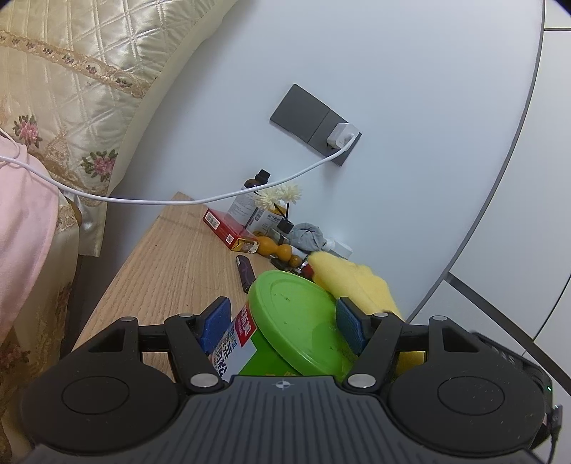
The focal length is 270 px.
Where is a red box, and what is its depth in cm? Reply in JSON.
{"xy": [225, 226], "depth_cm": 36.4}
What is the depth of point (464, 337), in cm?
7.3
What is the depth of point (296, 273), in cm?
41.3
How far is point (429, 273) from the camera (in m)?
0.631
